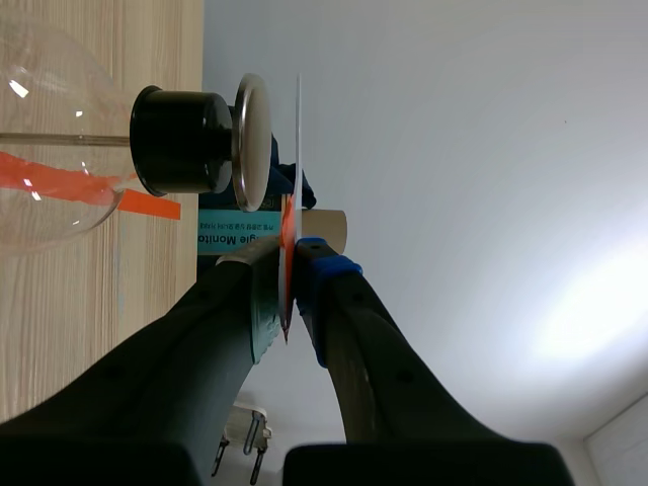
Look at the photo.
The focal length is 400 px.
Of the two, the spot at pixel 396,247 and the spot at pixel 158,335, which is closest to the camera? The spot at pixel 158,335.
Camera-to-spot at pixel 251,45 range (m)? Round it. 0.9 metres.
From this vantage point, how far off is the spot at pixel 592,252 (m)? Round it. 1.3 metres.
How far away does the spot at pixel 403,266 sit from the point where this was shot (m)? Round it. 1.4 metres.
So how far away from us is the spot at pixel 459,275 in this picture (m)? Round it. 1.4 metres.
